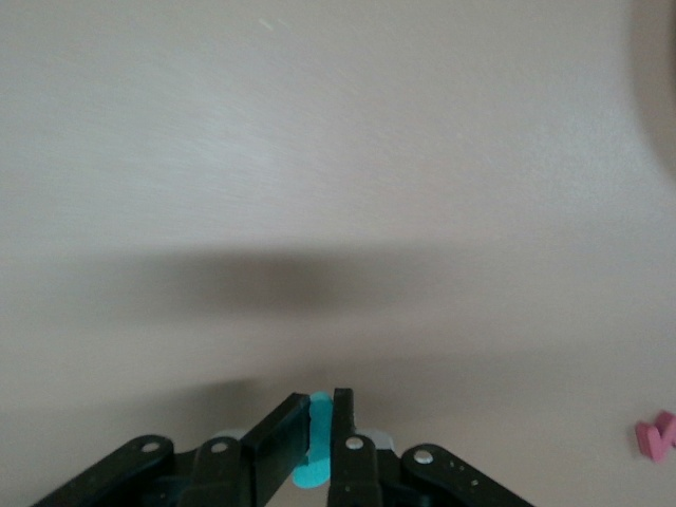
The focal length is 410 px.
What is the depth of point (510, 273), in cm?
21.1
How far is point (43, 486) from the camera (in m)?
0.174
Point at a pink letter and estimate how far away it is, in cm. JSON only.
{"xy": [657, 435], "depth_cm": 23.2}
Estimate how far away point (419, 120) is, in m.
0.193
